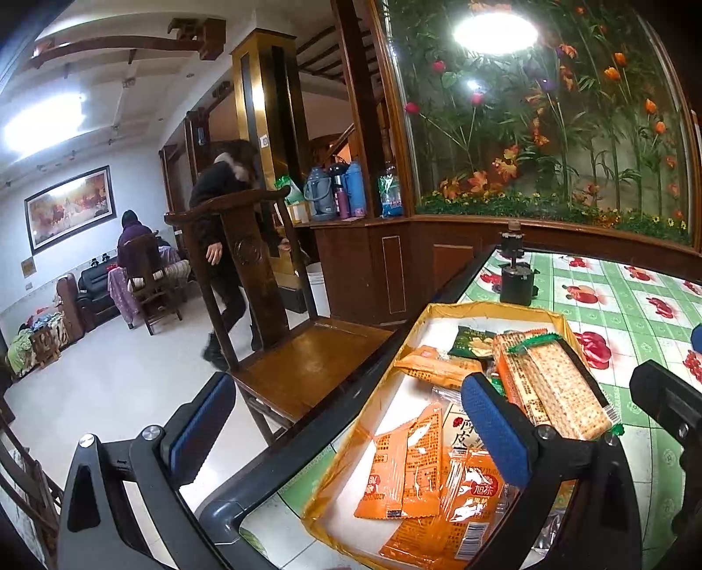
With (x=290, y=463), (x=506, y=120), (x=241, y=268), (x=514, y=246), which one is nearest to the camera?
(x=290, y=463)

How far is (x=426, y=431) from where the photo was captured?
16.4 cm

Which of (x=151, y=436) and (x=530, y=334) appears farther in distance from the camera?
(x=530, y=334)

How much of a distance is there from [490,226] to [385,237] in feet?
1.951

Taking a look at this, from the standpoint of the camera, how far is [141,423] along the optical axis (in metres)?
1.121

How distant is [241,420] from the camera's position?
3.797 feet

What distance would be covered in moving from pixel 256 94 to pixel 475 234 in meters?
1.925

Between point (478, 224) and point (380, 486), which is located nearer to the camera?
point (380, 486)

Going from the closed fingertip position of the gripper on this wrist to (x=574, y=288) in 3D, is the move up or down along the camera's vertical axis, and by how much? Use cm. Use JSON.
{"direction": "up", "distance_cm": 4.8}

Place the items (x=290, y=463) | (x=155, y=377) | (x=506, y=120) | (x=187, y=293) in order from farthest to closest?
(x=187, y=293), (x=155, y=377), (x=506, y=120), (x=290, y=463)

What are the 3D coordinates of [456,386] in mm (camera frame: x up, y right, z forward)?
(-74, 87, 197)

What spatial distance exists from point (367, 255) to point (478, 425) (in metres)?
1.492

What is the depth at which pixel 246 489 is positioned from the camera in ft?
0.542

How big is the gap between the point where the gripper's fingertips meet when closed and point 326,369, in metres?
0.634

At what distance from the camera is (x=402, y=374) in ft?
0.858

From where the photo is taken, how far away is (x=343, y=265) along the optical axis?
1.690 m

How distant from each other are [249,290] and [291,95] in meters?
1.923

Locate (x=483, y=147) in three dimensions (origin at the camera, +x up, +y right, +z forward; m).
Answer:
(0.748, 0.682, 1.096)

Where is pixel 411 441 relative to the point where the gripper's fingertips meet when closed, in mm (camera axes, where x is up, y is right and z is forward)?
(-66, 43, 33)

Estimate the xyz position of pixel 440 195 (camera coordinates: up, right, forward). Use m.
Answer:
(0.549, 0.508, 1.361)

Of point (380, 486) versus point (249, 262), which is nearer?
point (380, 486)

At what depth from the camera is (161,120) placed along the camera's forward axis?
9.344 ft

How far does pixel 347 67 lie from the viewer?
121.0cm

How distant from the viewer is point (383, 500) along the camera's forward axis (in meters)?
0.134

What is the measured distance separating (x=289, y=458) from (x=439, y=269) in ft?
4.656

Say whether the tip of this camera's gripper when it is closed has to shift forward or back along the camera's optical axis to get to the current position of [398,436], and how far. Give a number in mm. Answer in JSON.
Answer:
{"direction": "forward", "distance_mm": 41}

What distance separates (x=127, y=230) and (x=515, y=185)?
126.22 inches
